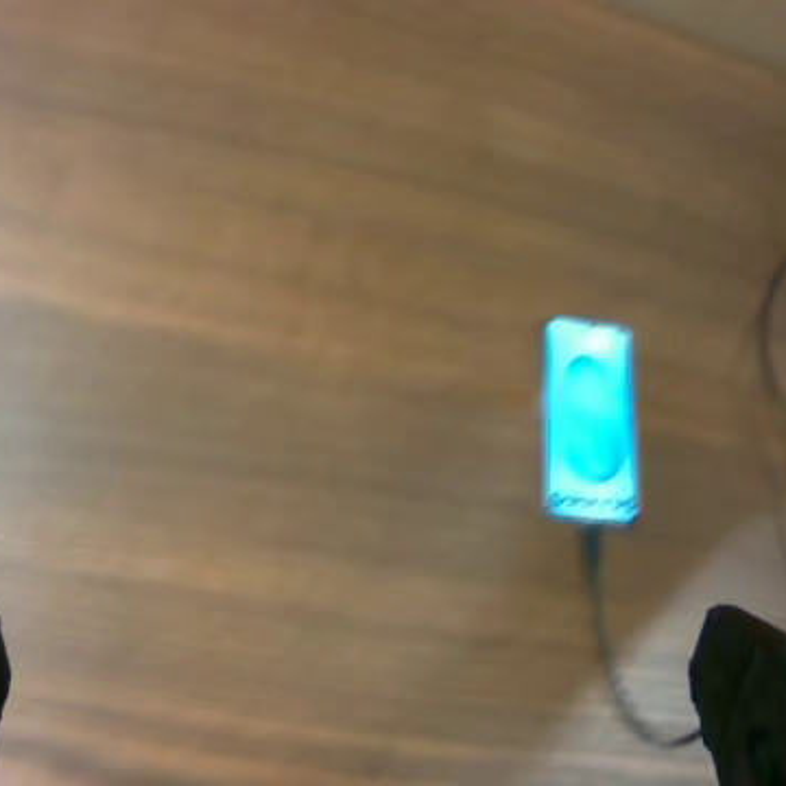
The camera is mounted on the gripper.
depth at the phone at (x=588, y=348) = 52.1 cm.
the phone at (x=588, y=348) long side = 14.8 cm.
